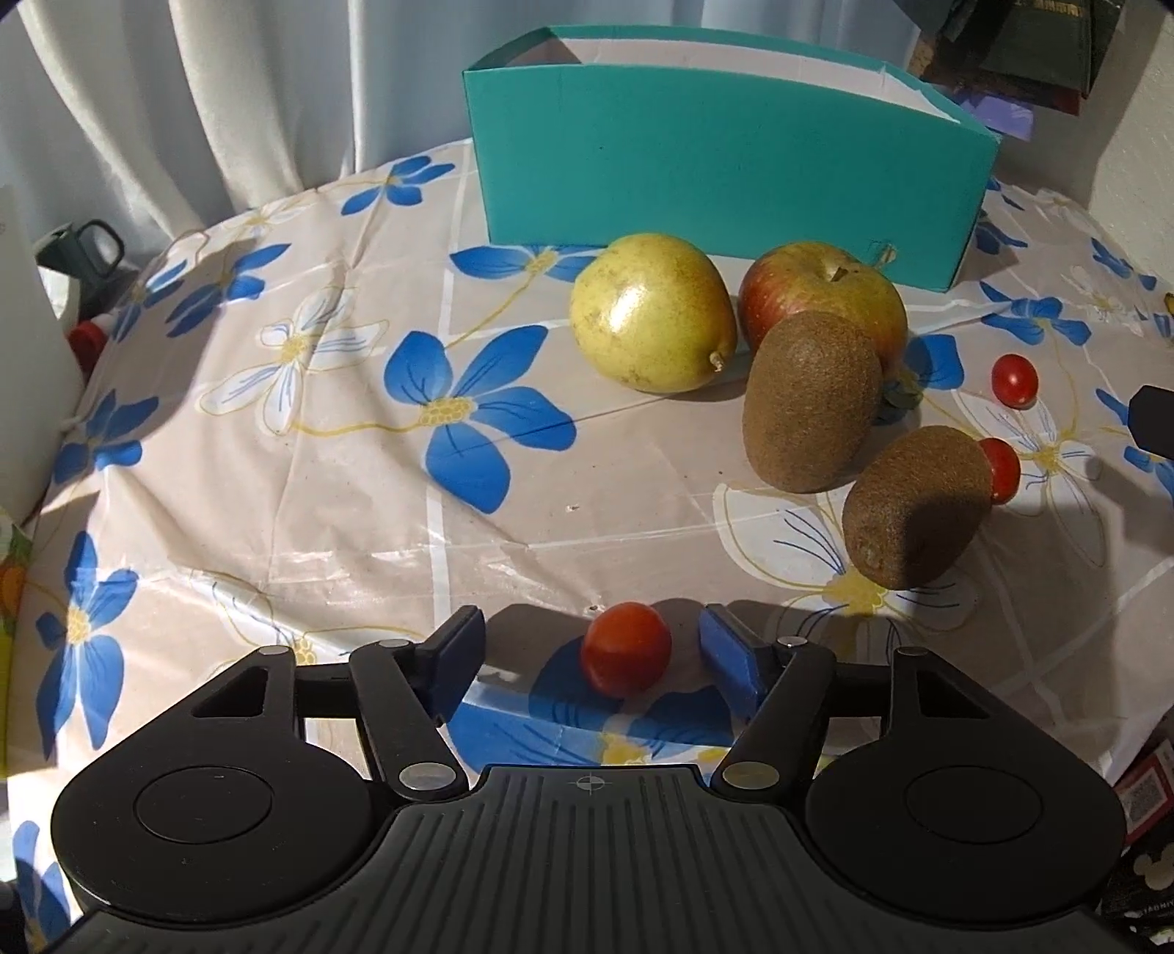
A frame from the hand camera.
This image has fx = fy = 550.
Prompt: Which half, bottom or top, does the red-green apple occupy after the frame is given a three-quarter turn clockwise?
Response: top

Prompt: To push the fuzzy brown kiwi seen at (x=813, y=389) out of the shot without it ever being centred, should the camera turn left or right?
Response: left

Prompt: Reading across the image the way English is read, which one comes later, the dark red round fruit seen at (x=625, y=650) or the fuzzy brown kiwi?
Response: the fuzzy brown kiwi

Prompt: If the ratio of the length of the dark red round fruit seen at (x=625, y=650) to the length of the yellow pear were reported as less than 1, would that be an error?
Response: no

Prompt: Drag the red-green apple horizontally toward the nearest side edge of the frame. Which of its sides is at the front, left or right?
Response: right

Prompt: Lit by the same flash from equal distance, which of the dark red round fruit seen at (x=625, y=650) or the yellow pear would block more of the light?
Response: the yellow pear

